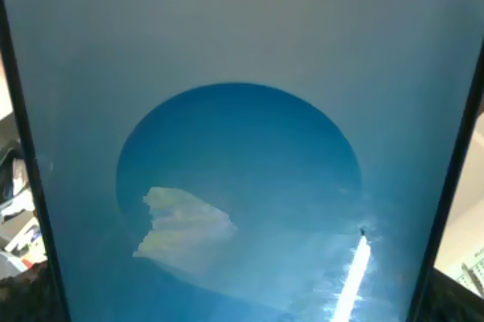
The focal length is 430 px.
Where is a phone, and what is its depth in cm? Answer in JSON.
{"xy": [247, 37], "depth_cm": 6.6}
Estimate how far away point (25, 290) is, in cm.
7.6
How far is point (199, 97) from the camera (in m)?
0.071
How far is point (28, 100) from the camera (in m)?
0.070
